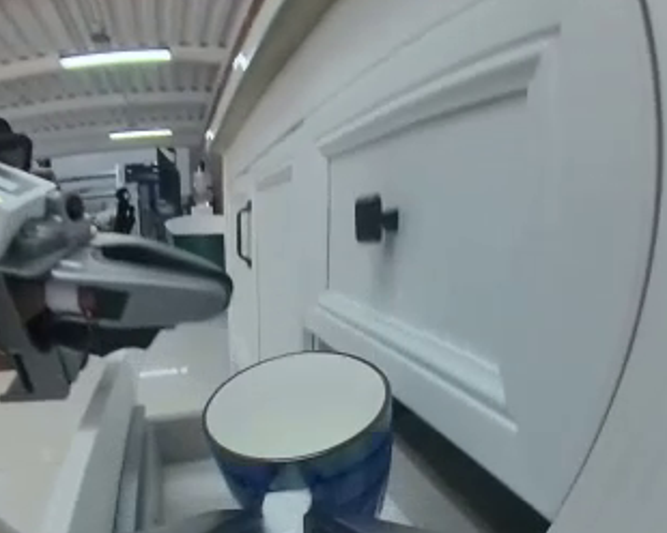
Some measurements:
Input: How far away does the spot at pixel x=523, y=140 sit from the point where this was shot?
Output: 0.127 metres
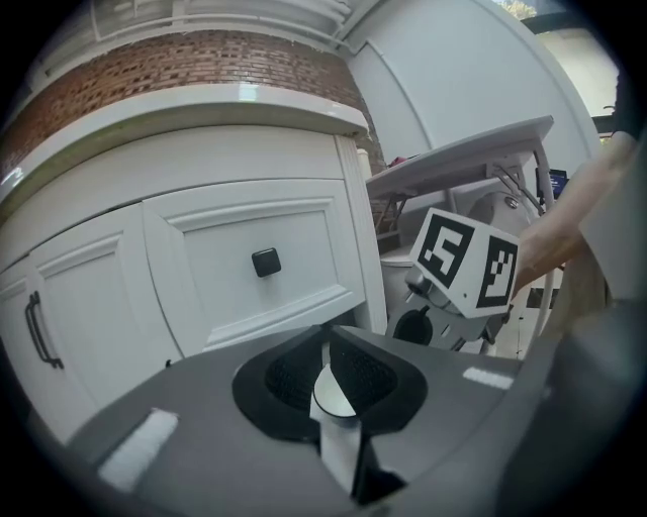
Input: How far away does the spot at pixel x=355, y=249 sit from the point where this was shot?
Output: 0.253 metres
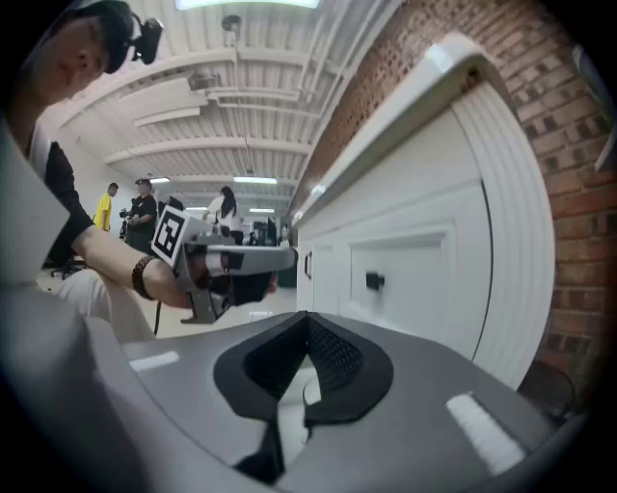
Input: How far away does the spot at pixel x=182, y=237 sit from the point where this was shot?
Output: 0.131 metres
